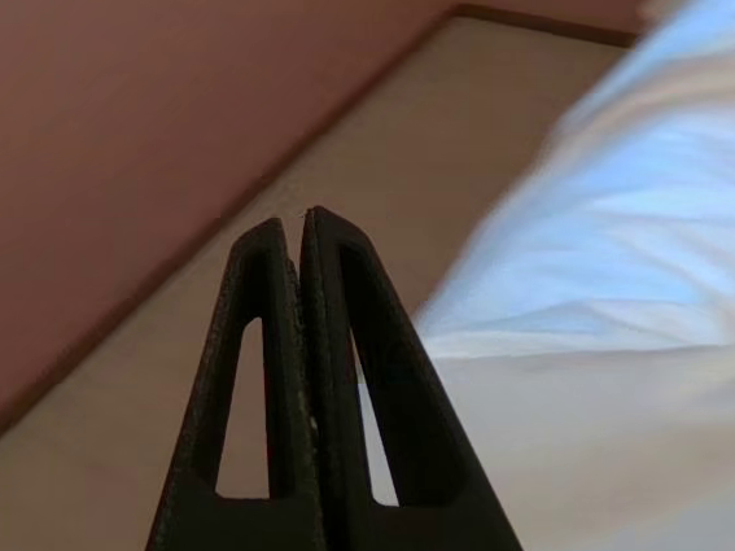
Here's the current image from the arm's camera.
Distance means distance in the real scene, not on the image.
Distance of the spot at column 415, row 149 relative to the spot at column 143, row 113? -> The distance is about 0.82 m.
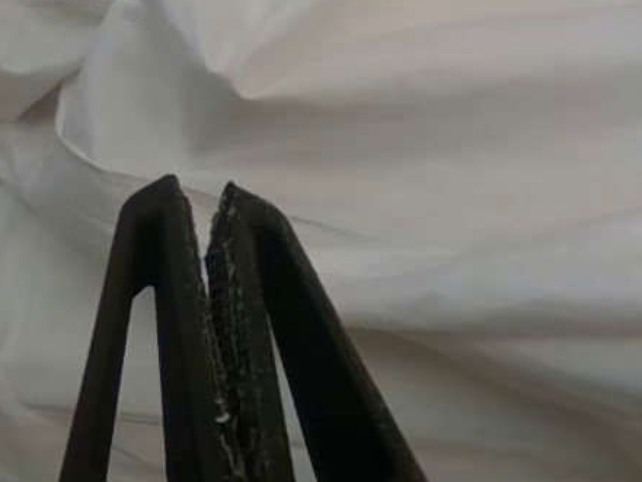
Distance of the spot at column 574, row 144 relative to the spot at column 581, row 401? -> The distance is about 0.06 m.
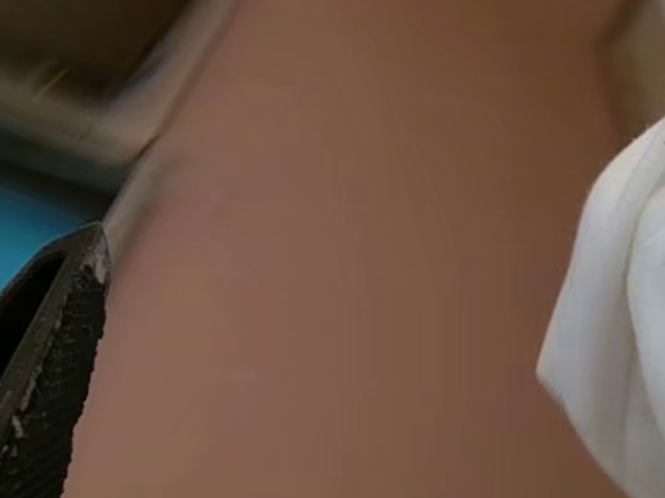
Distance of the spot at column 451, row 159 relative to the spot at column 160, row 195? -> The distance is about 0.63 m.
